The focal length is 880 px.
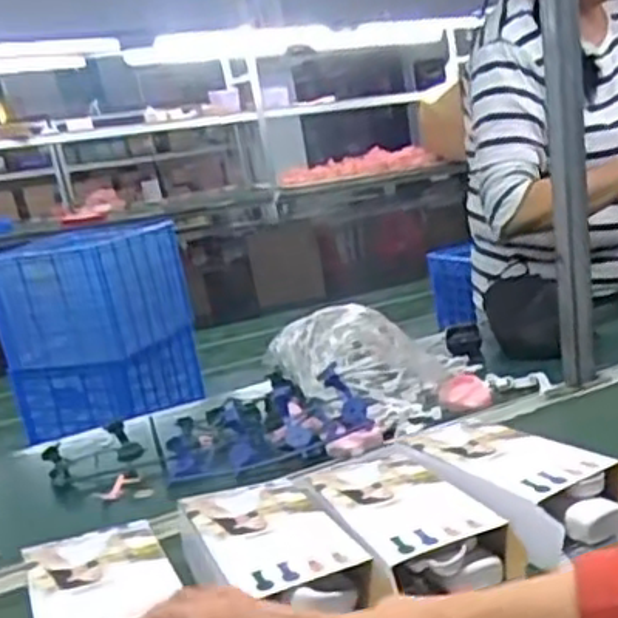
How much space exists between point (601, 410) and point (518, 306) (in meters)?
0.32

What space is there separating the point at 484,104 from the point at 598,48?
236 millimetres

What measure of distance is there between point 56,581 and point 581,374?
25.12 inches

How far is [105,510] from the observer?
2.971ft

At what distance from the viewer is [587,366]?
100.9cm

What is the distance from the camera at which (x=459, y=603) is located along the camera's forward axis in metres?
0.42

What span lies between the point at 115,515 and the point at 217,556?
282 millimetres

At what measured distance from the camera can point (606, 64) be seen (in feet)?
4.67

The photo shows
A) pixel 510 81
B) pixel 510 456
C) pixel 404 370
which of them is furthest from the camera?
pixel 510 81

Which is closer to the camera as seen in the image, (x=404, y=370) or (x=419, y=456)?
(x=419, y=456)

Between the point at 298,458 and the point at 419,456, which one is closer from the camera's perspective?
the point at 419,456

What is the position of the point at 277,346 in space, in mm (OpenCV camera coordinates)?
(-41, 55, 1243)

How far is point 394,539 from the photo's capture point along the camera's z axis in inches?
24.10

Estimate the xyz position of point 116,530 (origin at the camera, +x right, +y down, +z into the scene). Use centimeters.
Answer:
(-15.0, 17.5, 70.2)

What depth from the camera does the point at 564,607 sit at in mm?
406

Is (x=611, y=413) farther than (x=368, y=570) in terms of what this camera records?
Yes

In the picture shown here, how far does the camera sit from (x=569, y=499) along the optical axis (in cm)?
66.3

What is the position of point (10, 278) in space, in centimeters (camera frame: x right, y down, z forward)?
(-87.6, -6.9, 285.0)

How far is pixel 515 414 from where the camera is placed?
3.155 feet

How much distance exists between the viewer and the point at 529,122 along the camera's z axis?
134.6 centimetres

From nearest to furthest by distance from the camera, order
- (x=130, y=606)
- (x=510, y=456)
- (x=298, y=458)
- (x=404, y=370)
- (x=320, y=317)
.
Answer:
(x=130, y=606), (x=510, y=456), (x=298, y=458), (x=404, y=370), (x=320, y=317)

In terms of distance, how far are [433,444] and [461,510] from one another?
5.23 inches

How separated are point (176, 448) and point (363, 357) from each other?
0.23m
